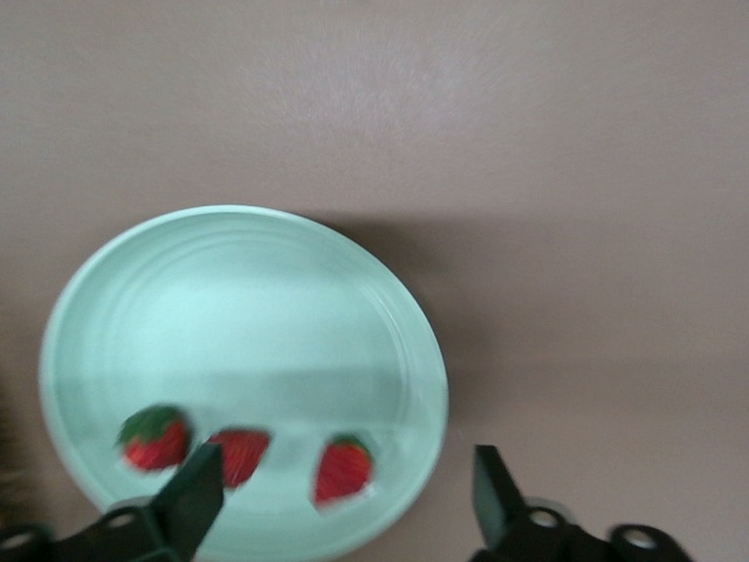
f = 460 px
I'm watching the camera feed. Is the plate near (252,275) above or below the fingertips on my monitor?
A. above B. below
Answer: A. above
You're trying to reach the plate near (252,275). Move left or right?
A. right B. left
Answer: B. left
